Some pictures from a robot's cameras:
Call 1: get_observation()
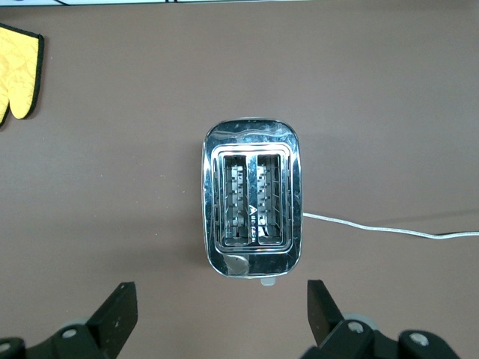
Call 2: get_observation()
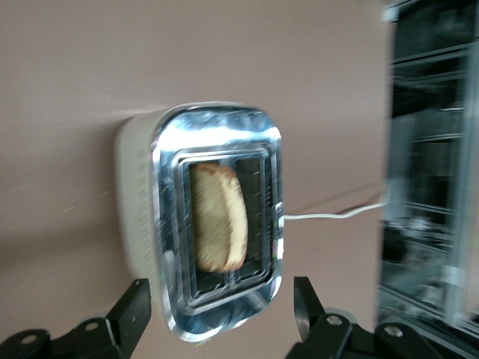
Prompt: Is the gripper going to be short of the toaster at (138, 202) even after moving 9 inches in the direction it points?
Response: No

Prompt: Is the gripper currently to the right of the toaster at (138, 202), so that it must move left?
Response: Yes

